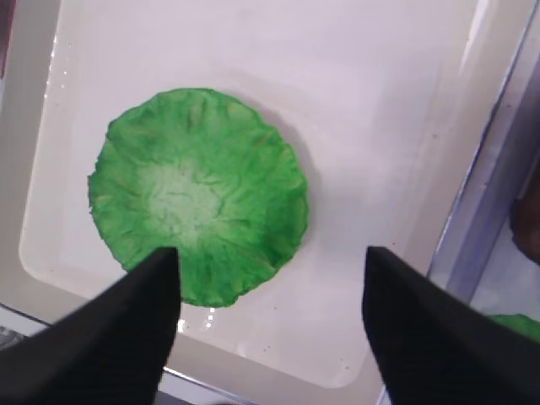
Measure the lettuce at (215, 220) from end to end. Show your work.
Physical size ≈ 11.5 cm
Edges: (138, 106), (258, 285)
Apparent size = sqrt((258 - 138)^2 + (285 - 106)^2) = 216 px
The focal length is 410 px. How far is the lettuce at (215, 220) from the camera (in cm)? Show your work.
Distance from the camera = focal length * physical size / apparent size = 410 * 11.5 / 216 = 21.8 cm
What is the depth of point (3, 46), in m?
0.237
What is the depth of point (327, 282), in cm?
24.0
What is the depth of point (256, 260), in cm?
21.9
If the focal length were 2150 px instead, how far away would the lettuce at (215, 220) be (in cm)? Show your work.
Distance from the camera = focal length * physical size / apparent size = 2150 * 11.5 / 216 = 114.5 cm
